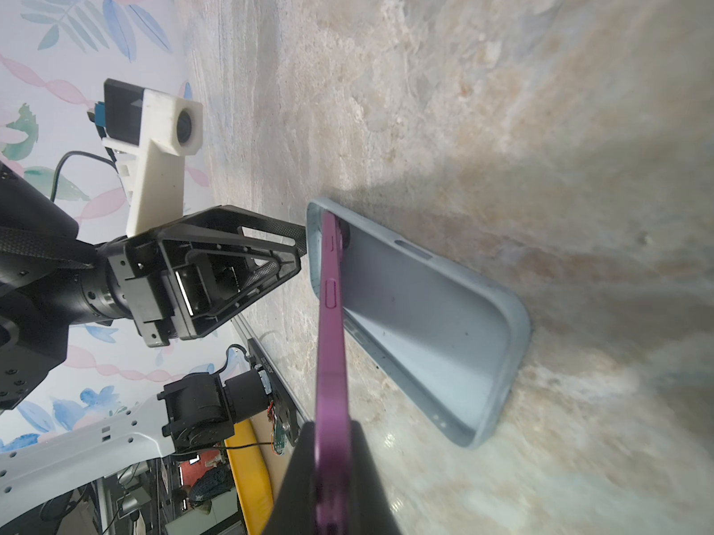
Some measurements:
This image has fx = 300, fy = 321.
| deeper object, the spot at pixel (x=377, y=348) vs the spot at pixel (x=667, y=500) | the spot at pixel (x=377, y=348) |
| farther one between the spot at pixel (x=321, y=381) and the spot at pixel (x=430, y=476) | the spot at pixel (x=430, y=476) |
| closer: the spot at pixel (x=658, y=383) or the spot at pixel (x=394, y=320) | the spot at pixel (x=658, y=383) |
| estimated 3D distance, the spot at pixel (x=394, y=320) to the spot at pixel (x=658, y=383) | 100 millimeters |
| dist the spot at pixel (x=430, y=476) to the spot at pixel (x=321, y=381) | 138 millimeters |
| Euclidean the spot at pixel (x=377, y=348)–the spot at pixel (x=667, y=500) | 120 millimeters |
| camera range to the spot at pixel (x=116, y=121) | 164 millimeters |
